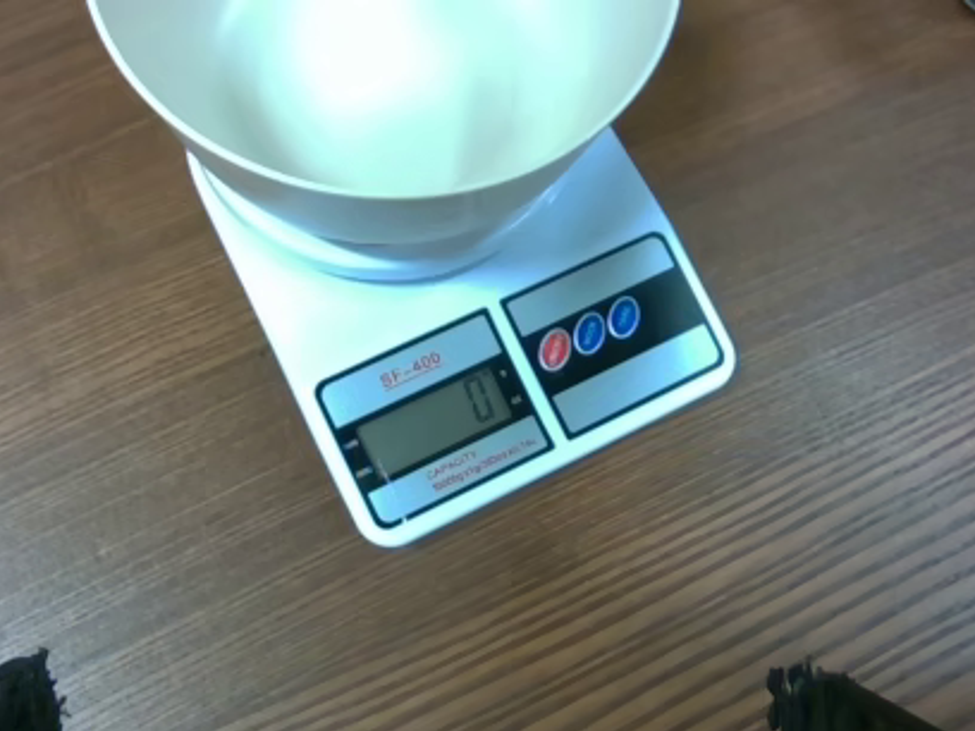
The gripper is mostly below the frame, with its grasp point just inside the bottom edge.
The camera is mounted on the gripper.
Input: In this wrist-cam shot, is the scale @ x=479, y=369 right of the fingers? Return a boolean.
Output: true
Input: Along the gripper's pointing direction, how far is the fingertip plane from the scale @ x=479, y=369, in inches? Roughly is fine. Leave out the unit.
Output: 7
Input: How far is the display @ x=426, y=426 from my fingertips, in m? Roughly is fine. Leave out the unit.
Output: 0.18
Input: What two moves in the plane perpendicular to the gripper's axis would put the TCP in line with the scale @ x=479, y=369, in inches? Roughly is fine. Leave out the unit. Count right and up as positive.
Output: (1, -1)
